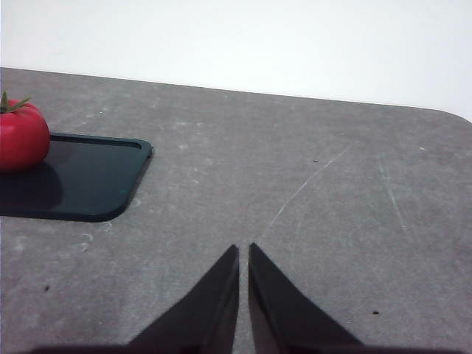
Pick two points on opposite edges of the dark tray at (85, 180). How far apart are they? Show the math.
Actual span: about 12.8 cm
Edges: (15, 173), (137, 181)
Apparent span = sqrt((137 - 15)^2 + (181 - 173)^2) = 122 px
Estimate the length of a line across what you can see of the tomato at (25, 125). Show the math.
Actual span: about 7.5 cm
Edges: (25, 99), (25, 169)
Apparent span = 169 - 99 = 70 px
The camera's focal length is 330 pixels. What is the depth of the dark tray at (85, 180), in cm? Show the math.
Depth = focal length * actual span / apparent span = 330 * 12.8 / 122 = 34.6 cm
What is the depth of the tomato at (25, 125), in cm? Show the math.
Depth = focal length * actual span / apparent span = 330 * 7.5 / 70 = 35.4 cm
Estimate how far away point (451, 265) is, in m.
0.317
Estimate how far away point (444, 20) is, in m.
0.651
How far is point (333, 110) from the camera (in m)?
0.670
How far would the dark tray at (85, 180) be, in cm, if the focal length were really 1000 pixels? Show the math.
Depth = focal length * actual span / apparent span = 1000 * 12.8 / 122 = 104.9 cm
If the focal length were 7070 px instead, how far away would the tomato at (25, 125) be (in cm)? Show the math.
Depth = focal length * actual span / apparent span = 7070 * 7.5 / 70 = 757.5 cm
